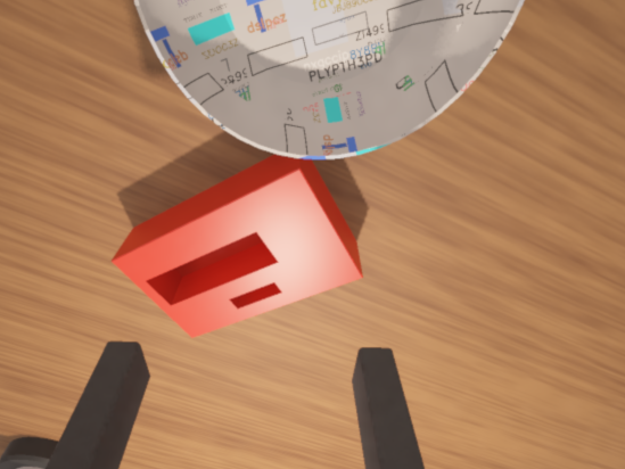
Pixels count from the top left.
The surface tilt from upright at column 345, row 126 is 34 deg.
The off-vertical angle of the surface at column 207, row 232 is 90 deg.
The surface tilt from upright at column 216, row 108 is 18 deg.
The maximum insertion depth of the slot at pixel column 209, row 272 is 23 mm.
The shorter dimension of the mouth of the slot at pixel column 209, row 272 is 20 mm.
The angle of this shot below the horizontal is 54 deg.
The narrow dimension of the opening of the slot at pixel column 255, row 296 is 8 mm.
